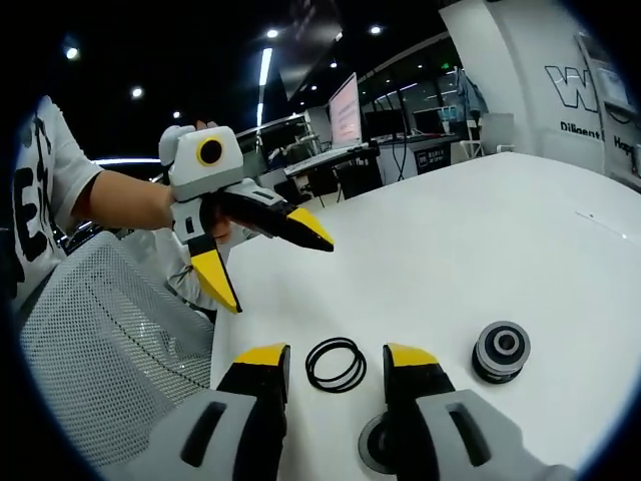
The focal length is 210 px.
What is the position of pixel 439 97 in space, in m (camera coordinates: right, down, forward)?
(1.856, -2.524, 2.600)

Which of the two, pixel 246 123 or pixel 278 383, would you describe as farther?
pixel 246 123

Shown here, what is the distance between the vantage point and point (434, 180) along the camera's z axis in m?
0.48

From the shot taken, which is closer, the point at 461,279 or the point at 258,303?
the point at 461,279

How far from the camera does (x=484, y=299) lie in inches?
5.79

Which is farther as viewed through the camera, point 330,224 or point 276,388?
point 330,224

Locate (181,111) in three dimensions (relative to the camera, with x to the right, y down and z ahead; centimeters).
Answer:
(-280.1, -253.0, 264.6)

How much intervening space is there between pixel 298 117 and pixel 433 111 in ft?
10.97

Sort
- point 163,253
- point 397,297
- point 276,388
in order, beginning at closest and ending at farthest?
point 276,388
point 397,297
point 163,253

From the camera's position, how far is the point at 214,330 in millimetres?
216

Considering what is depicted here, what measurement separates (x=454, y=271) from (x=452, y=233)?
0.08m

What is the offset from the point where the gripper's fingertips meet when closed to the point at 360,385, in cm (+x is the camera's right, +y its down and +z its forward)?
(1.7, 3.5, -0.2)

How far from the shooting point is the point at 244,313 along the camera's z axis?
23.2 centimetres

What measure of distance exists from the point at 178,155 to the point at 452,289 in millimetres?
282

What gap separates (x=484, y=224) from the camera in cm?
24.5

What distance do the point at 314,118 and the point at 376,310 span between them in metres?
5.37

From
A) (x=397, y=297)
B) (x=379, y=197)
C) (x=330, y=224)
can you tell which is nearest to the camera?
(x=397, y=297)

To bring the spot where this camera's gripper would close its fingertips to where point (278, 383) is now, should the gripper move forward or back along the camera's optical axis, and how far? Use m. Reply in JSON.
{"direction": "back", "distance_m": 0.053}

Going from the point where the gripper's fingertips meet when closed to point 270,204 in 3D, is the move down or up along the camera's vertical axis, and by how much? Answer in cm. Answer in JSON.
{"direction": "up", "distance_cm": 9.9}

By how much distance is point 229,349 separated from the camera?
0.18 meters

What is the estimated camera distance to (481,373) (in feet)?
0.30

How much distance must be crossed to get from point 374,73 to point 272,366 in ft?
16.67

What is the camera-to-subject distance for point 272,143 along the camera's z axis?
3.51 m

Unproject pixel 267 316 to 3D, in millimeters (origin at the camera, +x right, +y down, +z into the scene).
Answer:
(-69, 78, 218)

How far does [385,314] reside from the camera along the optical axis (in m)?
0.18

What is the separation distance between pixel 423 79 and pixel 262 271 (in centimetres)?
416.7

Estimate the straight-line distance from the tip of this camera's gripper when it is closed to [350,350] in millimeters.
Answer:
38
